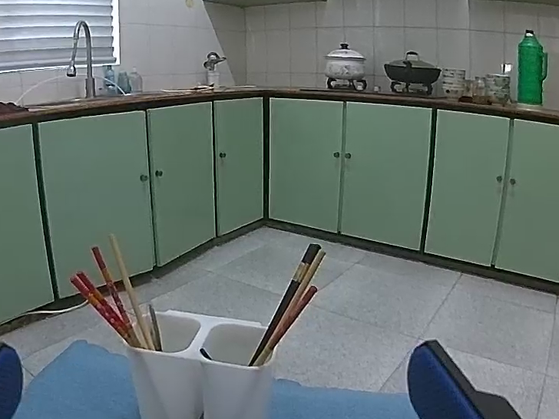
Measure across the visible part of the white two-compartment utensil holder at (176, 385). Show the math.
True size: about 14.1 cm
Opposite edges: (131, 369), (271, 388)
Size in pixels = sqrt((271 - 131)^2 + (388 - 369)^2) = 141 px
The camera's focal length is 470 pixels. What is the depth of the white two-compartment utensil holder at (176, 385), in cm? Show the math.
Depth = focal length * true size / size in pixels = 470 * 14.1 / 141 = 47.0 cm
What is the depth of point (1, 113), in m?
1.528
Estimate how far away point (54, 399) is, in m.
0.537
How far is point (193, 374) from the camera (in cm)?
44.3
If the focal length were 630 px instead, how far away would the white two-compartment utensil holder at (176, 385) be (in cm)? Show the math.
Depth = focal length * true size / size in pixels = 630 * 14.1 / 141 = 63.0 cm
